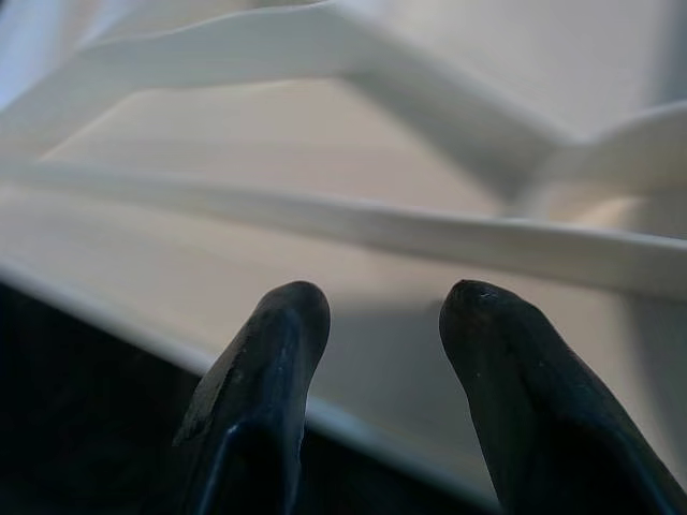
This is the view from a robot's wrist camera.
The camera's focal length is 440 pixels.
### From this vantage point, how far off is the spot at pixel [467, 187]?
Roughly 0.124 m from the viewpoint.

### Tell me the distance from the viewpoint to the spot at pixel [512, 302].
The depth is 0.080 m.

### Which one is more in the foreground, the spot at pixel [379, 282] or the spot at pixel [511, 476]?
Should be the spot at pixel [511, 476].

